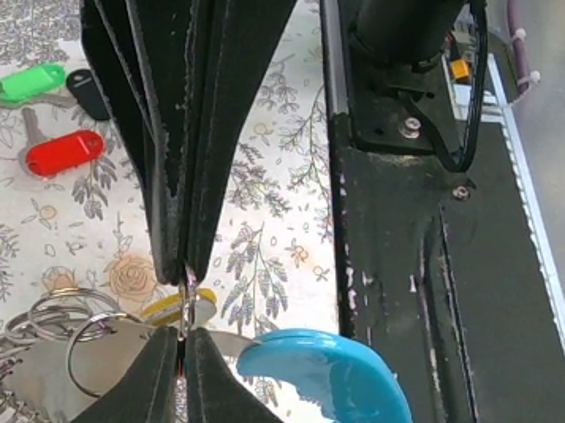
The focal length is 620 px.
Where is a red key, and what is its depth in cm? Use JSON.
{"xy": [79, 148], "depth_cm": 37.1}
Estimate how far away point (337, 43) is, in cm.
44.5
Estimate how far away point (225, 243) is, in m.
0.352
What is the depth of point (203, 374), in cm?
11.1
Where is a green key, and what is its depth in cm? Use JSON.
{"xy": [40, 80], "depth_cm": 39.7}
